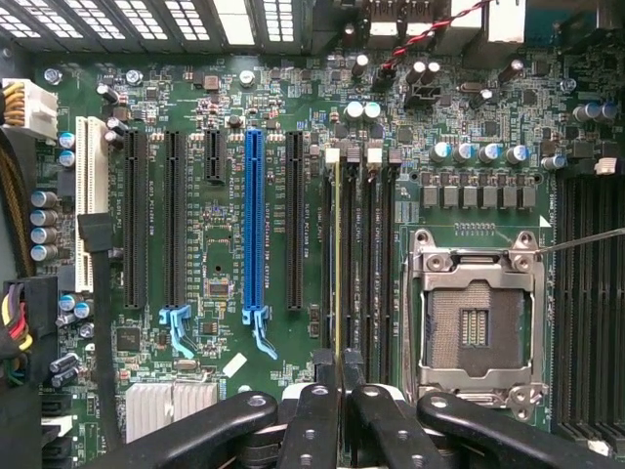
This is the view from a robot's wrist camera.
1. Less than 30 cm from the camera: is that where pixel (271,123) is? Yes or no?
Yes
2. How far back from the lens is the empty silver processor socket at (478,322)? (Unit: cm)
I'd say 20.2 cm.
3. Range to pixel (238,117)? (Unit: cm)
Depth: 19.8 cm.
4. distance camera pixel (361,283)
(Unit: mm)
201 mm, roughly.
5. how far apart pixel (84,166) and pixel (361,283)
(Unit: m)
They're about 0.149 m apart.
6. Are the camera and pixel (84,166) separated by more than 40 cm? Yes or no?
No
